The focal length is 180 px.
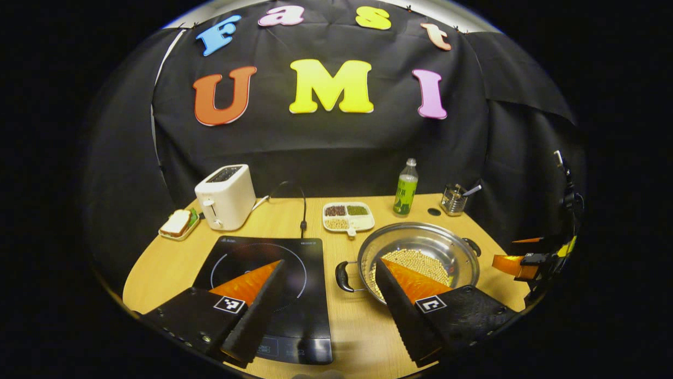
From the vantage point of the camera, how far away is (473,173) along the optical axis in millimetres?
653

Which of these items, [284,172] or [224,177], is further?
[284,172]

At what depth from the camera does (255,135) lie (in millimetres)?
604

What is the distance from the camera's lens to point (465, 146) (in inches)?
23.88

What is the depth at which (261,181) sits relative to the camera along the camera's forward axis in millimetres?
695

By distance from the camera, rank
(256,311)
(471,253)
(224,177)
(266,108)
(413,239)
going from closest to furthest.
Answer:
(256,311), (471,253), (413,239), (224,177), (266,108)

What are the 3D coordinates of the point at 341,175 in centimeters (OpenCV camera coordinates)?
(2.3, -6.6, 72.3)

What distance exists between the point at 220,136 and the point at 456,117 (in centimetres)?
101.6

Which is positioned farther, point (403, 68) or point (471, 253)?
point (403, 68)

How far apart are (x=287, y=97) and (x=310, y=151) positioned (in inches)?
10.35

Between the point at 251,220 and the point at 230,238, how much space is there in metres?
0.156

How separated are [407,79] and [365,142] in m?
0.378

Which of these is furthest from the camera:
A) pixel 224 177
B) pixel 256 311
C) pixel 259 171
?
pixel 259 171

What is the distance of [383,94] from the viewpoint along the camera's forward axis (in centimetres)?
58.0

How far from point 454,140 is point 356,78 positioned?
510mm

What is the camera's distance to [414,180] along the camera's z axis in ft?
1.598

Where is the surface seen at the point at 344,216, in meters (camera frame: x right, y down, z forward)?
(0.024, 0.095, 0.532)

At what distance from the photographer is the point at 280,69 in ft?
1.622

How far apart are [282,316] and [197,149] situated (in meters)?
0.777

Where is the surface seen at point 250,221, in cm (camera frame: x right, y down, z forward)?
(-27.6, 11.8, 50.2)

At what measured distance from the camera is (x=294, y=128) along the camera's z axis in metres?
0.613

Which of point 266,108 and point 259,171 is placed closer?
point 266,108

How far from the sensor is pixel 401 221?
0.523 metres
